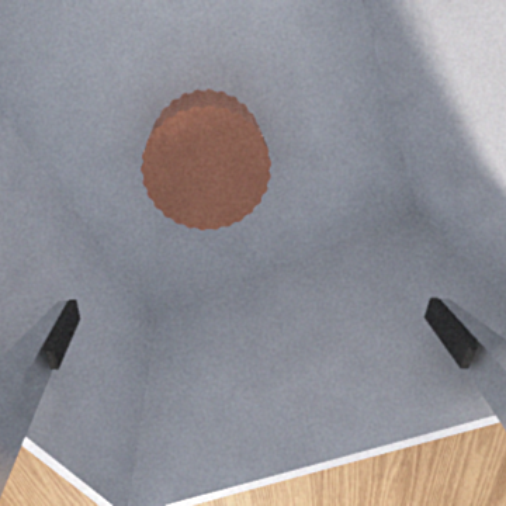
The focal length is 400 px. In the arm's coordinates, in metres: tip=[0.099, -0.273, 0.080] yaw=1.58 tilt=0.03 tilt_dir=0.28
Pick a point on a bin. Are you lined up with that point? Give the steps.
Bin: at (253, 321)
Going straight down, the gripper lands at: (237, 209)
Error right in the picture ≈ 0.006 m
Error up in the picture ≈ -0.033 m
Picture right, in the arm's axes = (cos(yaw), sin(yaw)) = (cos(1.58), sin(1.58)) = (-0.009, 1.000)
Picture up, in the arm's axes = (-sin(yaw), cos(yaw)) = (-1.000, -0.009)
Move = error right × picture right + error up × picture up = 0.006 × (-0.009, 1.000) + (-0.033) × (-1.000, -0.009) = (0.033, 0.006) m
Target = tip + move = (0.099, -0.273) + (0.033, 0.006) = (0.132, -0.267) m
Length of the move = √(0.033² + 0.006²) = 0.034 m
Lined up (within 0.02 m)? 0.034 ≥ 0.02, so no
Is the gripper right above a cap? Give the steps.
Cap: at (205, 160)
Going straight down, the gripper lands at: (237, 209)
Error right in the picture ≈ -0.012 m
Error up in the picture ≈ 0.027 m
Picture right, in the arm's axes = (cos(yaw), sin(yaw)) = (cos(1.58), sin(1.58)) = (-0.009, 1.000)
Picture up, in the arm's axes = (-sin(yaw), cos(yaw)) = (-1.000, -0.009)
Move = error right × picture right + error up × picture up = -0.012 × (-0.009, 1.000) + 0.027 × (-1.000, -0.009) = (-0.027, -0.012) m
Target = tip + move = (0.099, -0.273) + (-0.027, -0.012) = (0.072, -0.285) m
Length of the move = √((-0.027)² + (-0.012)²) = 0.030 m
Lined up (within 0.02 m)? 0.030 ≥ 0.02, so no
